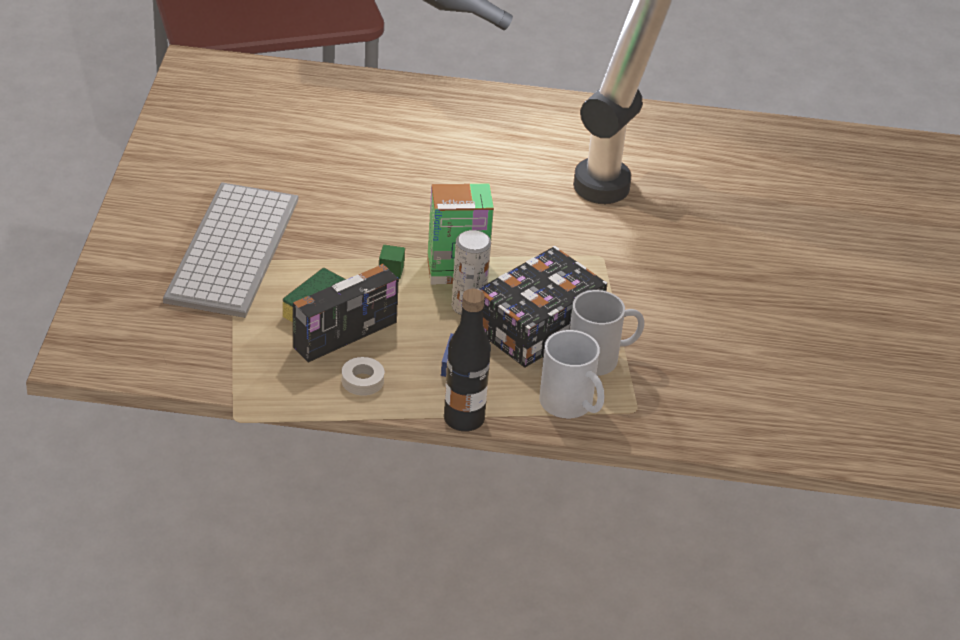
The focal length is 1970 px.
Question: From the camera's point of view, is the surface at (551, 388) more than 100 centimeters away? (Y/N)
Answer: Y

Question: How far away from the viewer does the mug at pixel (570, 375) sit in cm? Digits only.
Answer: 280

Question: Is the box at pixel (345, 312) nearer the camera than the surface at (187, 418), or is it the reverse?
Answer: box at pixel (345, 312)

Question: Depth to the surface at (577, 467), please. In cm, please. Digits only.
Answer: 375

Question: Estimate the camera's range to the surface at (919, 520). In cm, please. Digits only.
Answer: 370

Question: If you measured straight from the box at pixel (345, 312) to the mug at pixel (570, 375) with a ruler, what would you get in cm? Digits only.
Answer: 35

